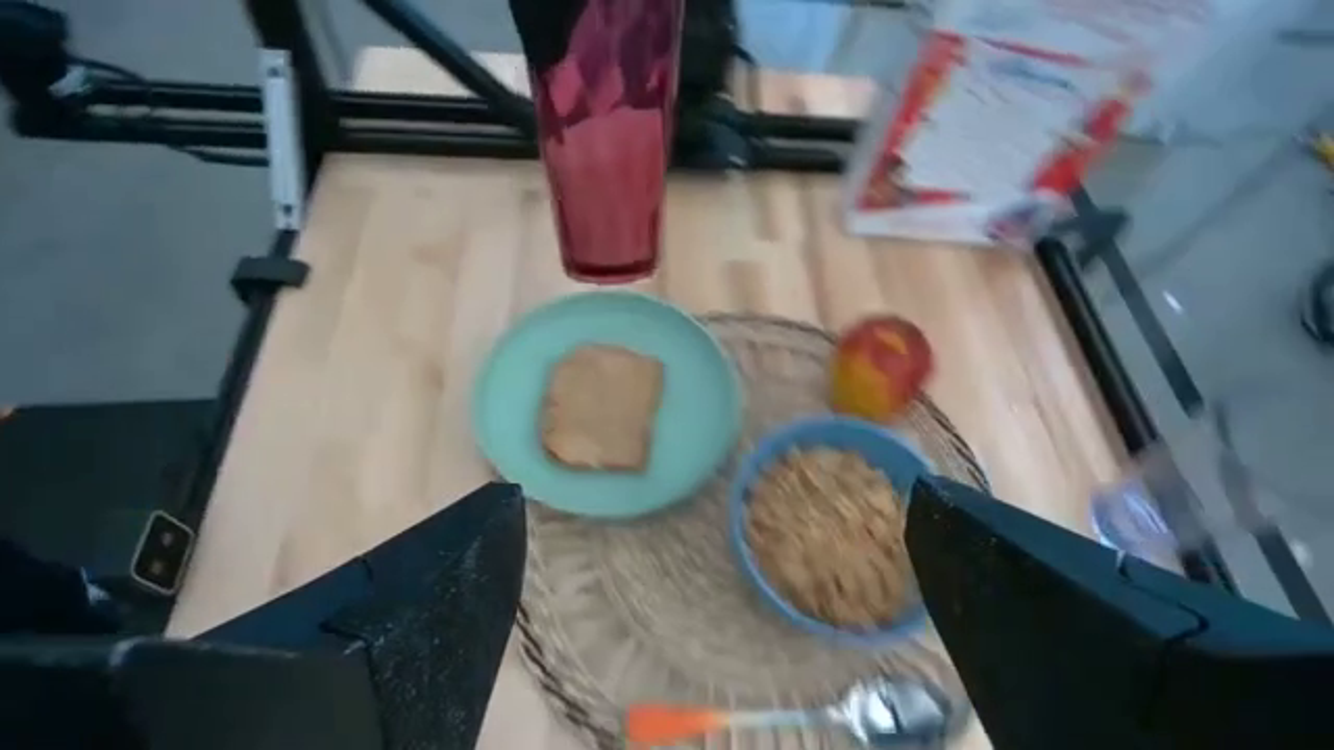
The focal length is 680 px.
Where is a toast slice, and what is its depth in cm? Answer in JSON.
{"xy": [605, 388], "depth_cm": 52.4}
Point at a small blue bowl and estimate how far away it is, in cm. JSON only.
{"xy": [826, 430], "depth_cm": 47.3}
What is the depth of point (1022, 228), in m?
0.665
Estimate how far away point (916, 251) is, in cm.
67.9
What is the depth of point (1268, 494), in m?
0.408
